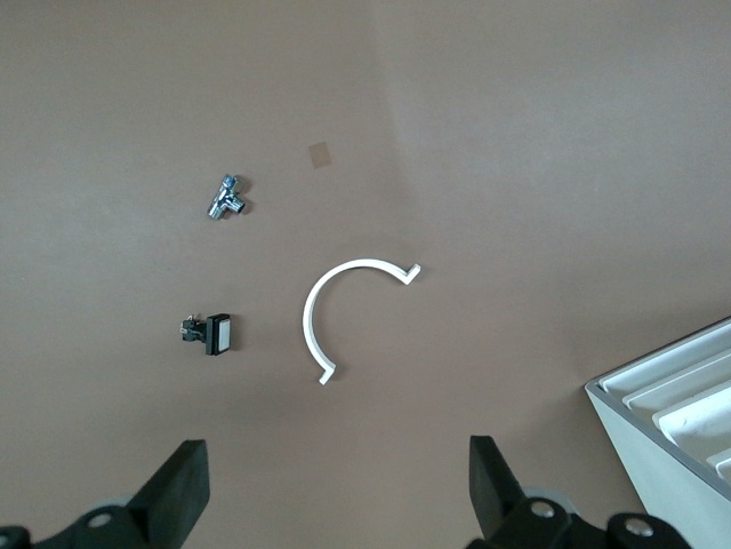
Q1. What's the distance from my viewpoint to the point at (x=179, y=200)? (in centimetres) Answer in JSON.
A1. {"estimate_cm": 58.7}

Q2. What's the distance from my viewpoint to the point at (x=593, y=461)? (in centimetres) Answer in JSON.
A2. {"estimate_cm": 59.7}

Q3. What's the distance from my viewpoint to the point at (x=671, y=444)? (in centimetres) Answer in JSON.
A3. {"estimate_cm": 40.9}

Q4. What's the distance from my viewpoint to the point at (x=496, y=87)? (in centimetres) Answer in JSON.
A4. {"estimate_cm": 55.4}

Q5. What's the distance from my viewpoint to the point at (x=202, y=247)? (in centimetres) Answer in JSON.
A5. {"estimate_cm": 59.1}

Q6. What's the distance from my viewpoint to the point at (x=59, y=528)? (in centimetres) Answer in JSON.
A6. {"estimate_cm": 63.8}

